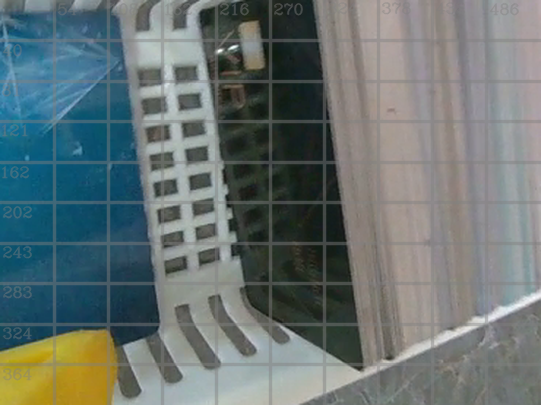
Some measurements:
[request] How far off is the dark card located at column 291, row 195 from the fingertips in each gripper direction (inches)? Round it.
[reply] left: 1 inch, up: 0 inches, forward: 2 inches
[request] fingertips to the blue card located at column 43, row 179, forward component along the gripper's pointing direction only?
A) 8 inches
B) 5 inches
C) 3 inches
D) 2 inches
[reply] D) 2 inches
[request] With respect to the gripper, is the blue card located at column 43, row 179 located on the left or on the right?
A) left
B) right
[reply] A) left
